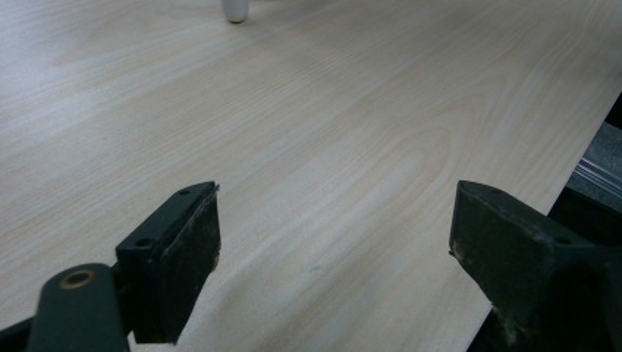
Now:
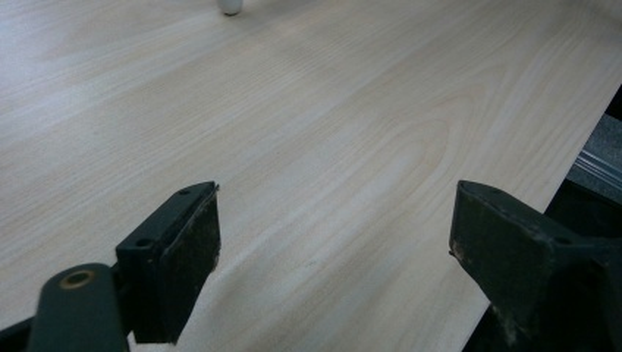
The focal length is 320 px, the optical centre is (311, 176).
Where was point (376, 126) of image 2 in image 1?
[379, 134]
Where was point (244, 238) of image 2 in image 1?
[250, 243]
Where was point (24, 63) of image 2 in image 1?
[35, 69]
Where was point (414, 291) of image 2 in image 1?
[416, 296]
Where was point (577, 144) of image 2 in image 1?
[577, 152]
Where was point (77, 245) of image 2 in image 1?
[86, 248]
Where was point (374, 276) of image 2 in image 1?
[378, 282]
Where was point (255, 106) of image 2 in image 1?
[261, 113]
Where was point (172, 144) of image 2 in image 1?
[179, 150]
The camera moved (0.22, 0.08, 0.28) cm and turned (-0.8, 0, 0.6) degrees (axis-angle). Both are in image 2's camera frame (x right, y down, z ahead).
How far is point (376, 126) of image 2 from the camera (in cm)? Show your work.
In image 1: (379, 134)
Lens distortion: small
Without the rotation = (379, 134) rotated by (0.8, 0, -0.6) degrees = (379, 129)
Disparity in x = 379 - 376 = 3 px, too small to triangulate
Depth by eye ≈ 17.0 cm
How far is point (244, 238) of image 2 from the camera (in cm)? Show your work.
In image 1: (250, 243)
Lens distortion: small
Without the rotation = (250, 243) rotated by (0.8, 0, -0.6) degrees = (251, 239)
Disparity in x = 251 - 244 = 7 px, too small to triangulate
Depth by eye ≈ 12.8 cm
